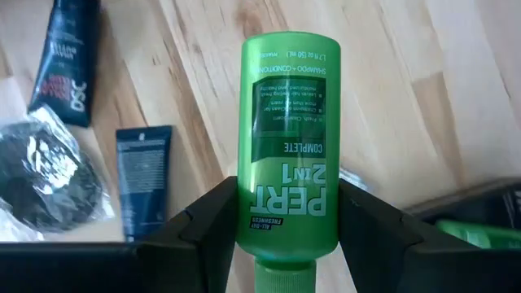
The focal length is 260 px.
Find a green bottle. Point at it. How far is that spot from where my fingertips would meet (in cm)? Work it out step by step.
Where the fingertips would meet: at (286, 194), depth ≈ 11.0 cm
Green bottle: at (290, 70), depth ≈ 8.9 cm
Ahead = object depth - fingertip depth = 8.9 - 11.0 = -2.1 cm
Right of the fingertips ≈ -0.1 cm
Down from the fingertips ≈ -4.5 cm
Distance = sqrt(ahead^2 + right^2 + down^2) = sqrt((-2.1)^2 + (-0.1)^2 + (-4.5)^2) = 5.0 cm
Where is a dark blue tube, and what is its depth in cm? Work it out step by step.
Location: (143, 142)
Opposite edges: (119, 184), (167, 182)
Size in pixels = sqrt((167 - 119)^2 + (184 - 182)^2) = 48 px
True size ≈ 3.7 cm
Depth = focal length * true size / size in pixels = 260 * 3.7 / 48 = 20.0 cm
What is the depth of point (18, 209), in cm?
20.7
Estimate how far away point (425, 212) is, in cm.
20.4
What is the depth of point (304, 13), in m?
0.227
